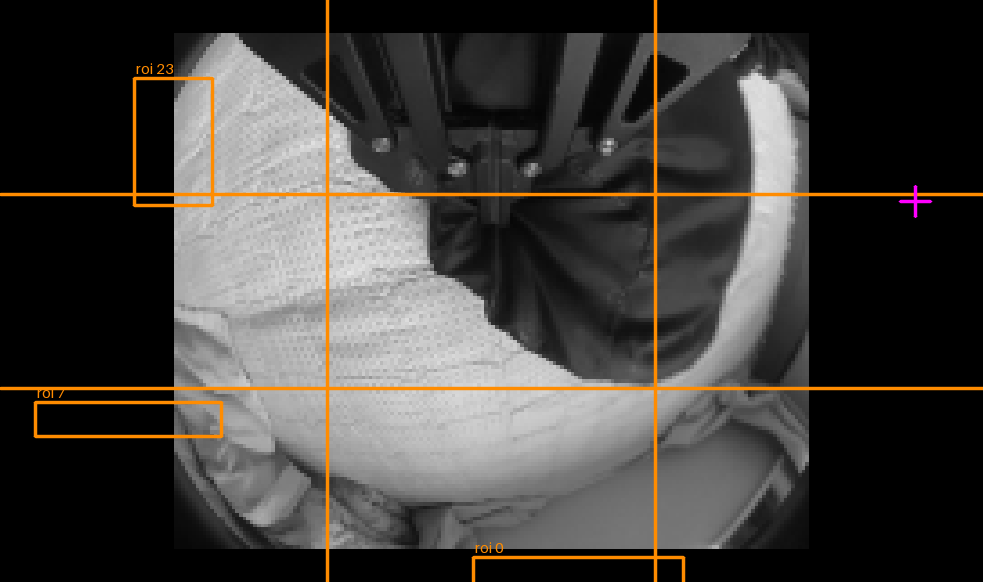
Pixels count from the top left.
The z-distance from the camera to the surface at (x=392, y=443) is 210 mm.
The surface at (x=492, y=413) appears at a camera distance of 218 mm.
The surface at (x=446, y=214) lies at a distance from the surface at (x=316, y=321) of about 123 mm.
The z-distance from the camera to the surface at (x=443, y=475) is 266 mm.
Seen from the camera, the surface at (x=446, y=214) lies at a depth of 118 mm.
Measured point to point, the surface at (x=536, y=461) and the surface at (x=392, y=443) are 236 mm apart.
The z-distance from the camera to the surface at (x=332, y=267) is 131 mm.
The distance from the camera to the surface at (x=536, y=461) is 310 mm.
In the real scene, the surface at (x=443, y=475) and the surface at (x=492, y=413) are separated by 176 mm, point to point.
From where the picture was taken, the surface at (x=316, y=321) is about 141 mm away.
